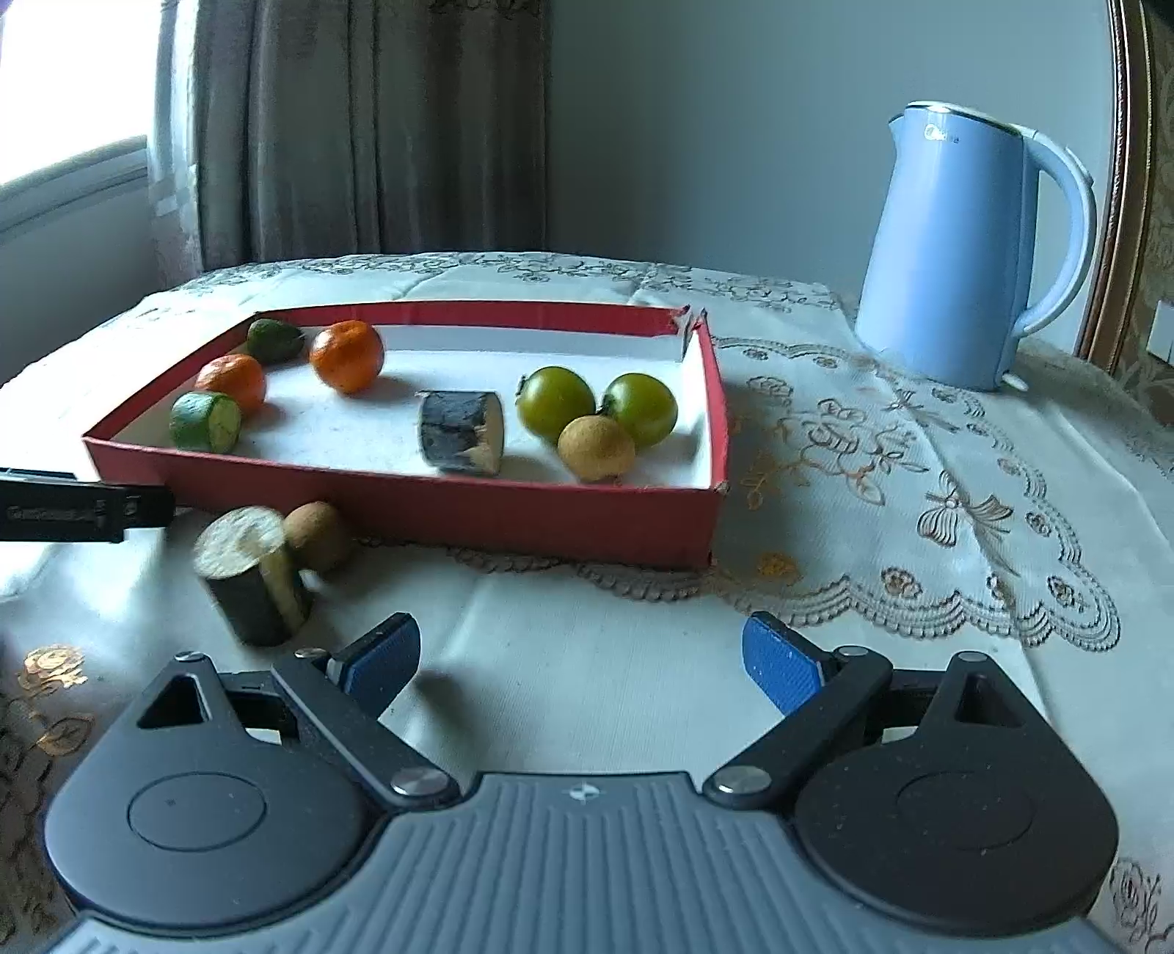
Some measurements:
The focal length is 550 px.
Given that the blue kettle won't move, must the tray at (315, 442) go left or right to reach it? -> right
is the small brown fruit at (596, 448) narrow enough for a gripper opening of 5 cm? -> yes
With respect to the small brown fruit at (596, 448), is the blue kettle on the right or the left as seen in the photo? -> right
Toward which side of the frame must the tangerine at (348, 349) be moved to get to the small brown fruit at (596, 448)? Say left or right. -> right
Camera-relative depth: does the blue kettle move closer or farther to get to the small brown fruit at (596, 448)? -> closer
